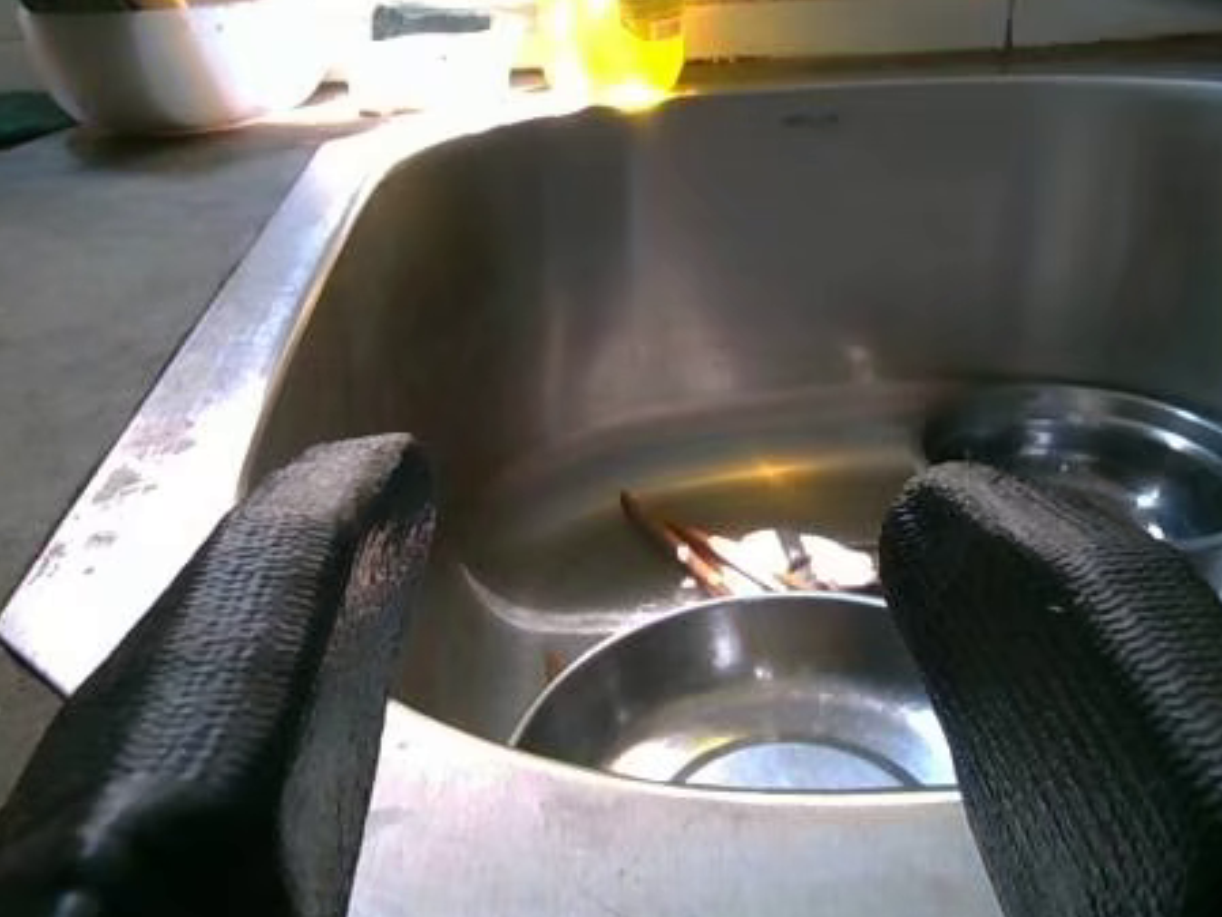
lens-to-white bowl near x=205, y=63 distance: 18.9 inches
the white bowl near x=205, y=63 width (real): 2.0 inches
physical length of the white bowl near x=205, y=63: 5.3 inches
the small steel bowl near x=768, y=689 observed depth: 16.6 inches
